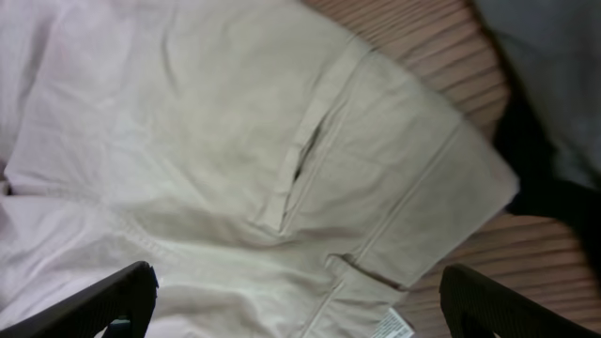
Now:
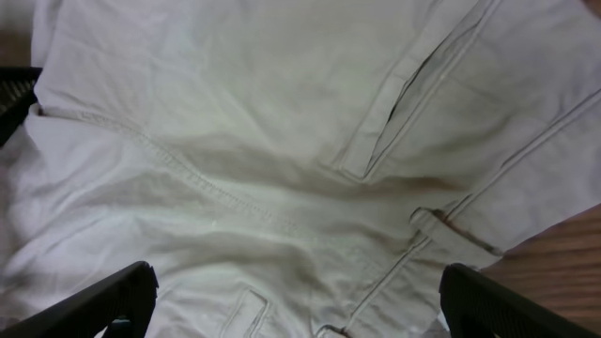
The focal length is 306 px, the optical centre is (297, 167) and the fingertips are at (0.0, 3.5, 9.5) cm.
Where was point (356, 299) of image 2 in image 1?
out of view
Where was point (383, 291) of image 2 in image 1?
[313, 330]
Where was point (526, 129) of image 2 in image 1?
[399, 182]
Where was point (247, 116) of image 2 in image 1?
[185, 182]
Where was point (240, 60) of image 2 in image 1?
[177, 135]
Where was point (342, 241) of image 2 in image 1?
[272, 288]
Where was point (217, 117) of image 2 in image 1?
[161, 184]
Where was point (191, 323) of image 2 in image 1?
out of view
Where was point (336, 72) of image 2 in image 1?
[250, 142]
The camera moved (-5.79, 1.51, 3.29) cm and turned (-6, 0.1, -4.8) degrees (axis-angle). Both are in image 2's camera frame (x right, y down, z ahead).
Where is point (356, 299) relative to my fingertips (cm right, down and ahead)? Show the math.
In image 1: out of view, so can't triangulate
Depth by eye ≈ 21.2 cm
Right of the camera = (x − centre x) × depth ÷ focal length = (356 − 297) × 21.2 ÷ 306 = 4.1 cm
Down from the camera = (y − centre y) × depth ÷ focal length = (299 − 167) × 21.2 ÷ 306 = 9.1 cm
Offset = (right, down, depth) − fingertips = (4.1, 9.1, 21.2) − (0.0, 3.5, 9.5) = (4.1, 5.6, 11.7) cm
If I closed now, would that point be between the fingertips? no
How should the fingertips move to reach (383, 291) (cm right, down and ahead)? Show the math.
In image 1: (313, 330)
Lens distortion: small
With the camera's turn undone = (313, 330) rotated by (6, -0.1, 4.8) degrees = (300, 292)
Disparity in x = 300 − 383 = -83 px
Pixels from centre = 300 − 297 = 3 px
Depth = (focal length × move right − pixels from centre × move ahead) ÷ disparity = (306 × (-5.79) − 3 × 3.29) ÷ (-83) = (-1771.74 − 9.87) ÷ (-83) = -1781.61 ÷ (-83) = 21.5 cm
Right of the camera = (x − centre x) × depth ÷ focal length = (383 − 297) × 21.5 ÷ 306 = 6.0 cm
Down from the camera = (y − centre y) × depth ÷ focal length = (291 − 167) × 21.5 ÷ 306 = 8.7 cm
Offset = (right, down, depth) − fingertips = (6.0, 8.7, 21.5) − (0.0, 3.5, 9.5) = (6.0, 5.2, 12.0) cm
If I closed now, would that point be between the fingertips? no
